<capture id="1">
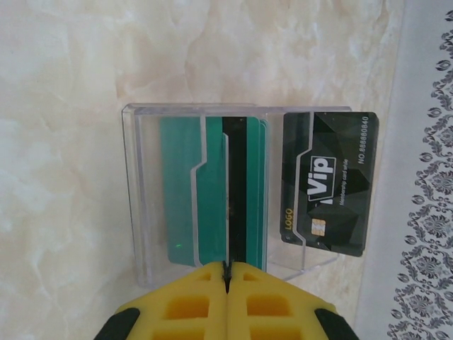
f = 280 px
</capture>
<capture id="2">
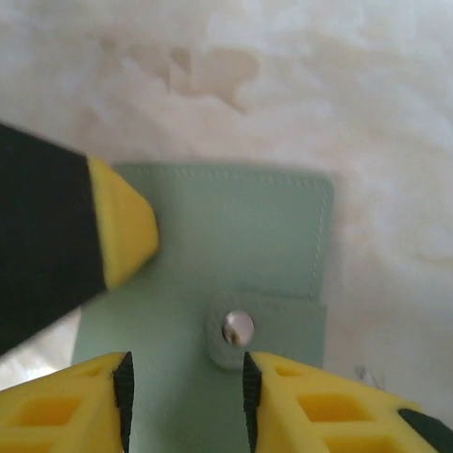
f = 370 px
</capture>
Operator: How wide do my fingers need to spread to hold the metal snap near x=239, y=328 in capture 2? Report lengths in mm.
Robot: 10 millimeters
